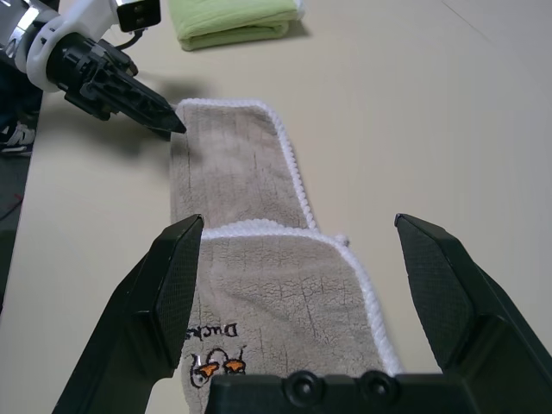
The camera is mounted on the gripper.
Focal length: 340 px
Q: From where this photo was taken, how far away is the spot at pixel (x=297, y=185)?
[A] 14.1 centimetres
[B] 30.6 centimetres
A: [B] 30.6 centimetres
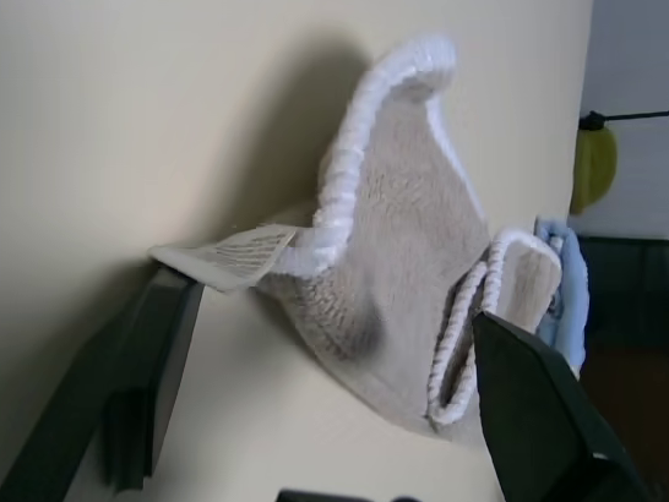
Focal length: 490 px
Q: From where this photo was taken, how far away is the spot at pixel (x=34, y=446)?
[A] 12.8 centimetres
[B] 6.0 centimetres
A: [B] 6.0 centimetres
